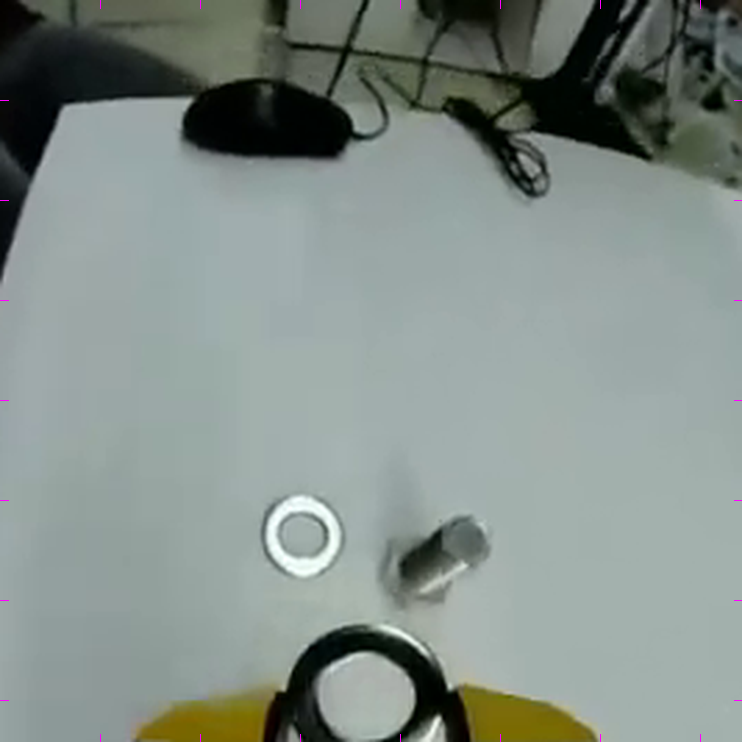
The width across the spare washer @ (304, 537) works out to 1.5 inches.
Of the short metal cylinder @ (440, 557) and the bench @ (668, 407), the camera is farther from the bench.
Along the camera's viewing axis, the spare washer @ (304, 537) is 10.2 inches out.
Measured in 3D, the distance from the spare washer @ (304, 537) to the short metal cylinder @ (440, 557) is 3.0 inches.
